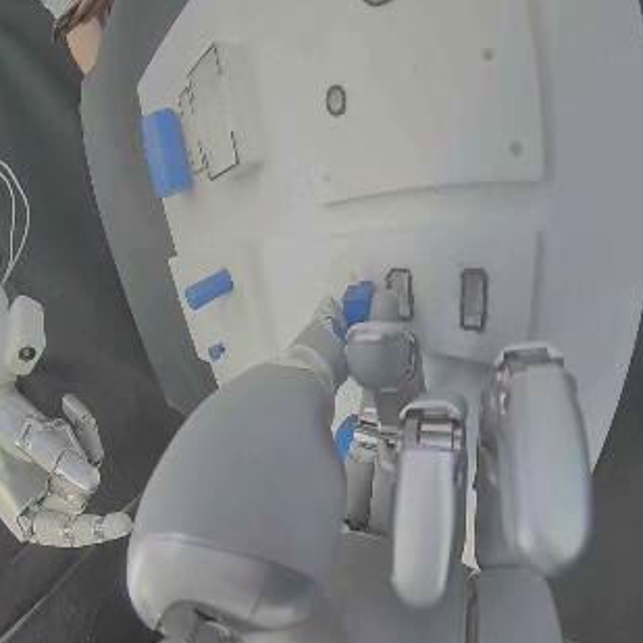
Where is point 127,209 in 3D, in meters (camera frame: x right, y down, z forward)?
(-0.308, -0.154, 0.385)

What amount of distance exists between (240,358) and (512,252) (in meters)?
0.234

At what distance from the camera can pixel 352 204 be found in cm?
14.8

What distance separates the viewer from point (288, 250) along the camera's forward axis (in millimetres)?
190

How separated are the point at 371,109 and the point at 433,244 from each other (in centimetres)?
5.7

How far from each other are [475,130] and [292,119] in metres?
0.100

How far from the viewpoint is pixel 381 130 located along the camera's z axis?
11.8 centimetres

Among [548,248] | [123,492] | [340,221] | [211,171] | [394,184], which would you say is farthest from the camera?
[123,492]

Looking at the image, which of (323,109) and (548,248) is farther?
(323,109)

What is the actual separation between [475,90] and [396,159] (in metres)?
0.042

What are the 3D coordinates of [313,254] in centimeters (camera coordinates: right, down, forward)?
(-0.5, -3.4, 17.6)

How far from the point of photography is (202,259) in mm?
247

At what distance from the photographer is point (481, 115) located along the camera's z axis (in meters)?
0.090

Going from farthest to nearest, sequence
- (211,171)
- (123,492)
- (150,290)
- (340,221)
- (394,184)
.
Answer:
(123,492), (150,290), (211,171), (340,221), (394,184)

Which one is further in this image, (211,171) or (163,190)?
(163,190)

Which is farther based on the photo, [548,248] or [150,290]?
[150,290]

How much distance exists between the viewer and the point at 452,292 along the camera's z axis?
0.123 metres

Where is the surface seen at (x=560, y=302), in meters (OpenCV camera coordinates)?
(0.102, -0.010, 0.096)

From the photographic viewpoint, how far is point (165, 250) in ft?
1.122

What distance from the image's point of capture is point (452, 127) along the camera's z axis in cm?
9.9

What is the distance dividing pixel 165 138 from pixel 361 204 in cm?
18.4

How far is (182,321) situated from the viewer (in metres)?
0.389

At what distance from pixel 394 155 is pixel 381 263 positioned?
44mm
